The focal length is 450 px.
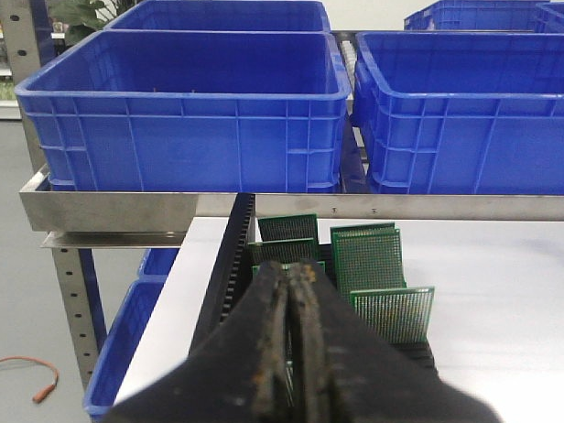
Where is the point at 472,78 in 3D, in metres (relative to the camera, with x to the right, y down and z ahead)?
(0.362, -0.252, 0.841)

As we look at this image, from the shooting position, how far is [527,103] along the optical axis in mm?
557

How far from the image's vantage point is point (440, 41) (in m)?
0.808

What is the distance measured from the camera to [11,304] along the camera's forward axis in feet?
5.408

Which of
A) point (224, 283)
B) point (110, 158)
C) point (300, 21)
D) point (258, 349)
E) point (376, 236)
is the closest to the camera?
point (258, 349)

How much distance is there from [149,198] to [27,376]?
1038 millimetres

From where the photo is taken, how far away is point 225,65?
0.837m

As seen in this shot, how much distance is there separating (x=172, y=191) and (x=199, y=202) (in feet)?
0.136

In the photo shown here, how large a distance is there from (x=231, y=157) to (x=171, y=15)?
664 millimetres

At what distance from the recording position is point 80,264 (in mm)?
833

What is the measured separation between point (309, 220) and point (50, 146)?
37.9cm

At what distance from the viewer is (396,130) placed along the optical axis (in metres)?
0.583

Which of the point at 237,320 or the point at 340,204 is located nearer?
the point at 237,320

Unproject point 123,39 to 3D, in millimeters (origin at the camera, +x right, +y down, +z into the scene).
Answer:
(-292, -316, 819)

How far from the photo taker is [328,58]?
732 millimetres

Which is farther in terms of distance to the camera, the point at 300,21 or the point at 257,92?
the point at 300,21

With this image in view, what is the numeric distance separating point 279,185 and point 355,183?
4.48 inches

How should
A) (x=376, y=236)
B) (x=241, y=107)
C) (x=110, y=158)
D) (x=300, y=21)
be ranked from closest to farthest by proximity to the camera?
(x=376, y=236)
(x=241, y=107)
(x=110, y=158)
(x=300, y=21)

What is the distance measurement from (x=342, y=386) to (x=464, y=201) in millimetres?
623

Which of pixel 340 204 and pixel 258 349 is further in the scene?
pixel 340 204

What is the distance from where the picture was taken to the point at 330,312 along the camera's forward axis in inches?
3.69

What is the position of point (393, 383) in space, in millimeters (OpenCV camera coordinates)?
(16, 24, 66)

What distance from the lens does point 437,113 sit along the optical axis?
22.22 inches
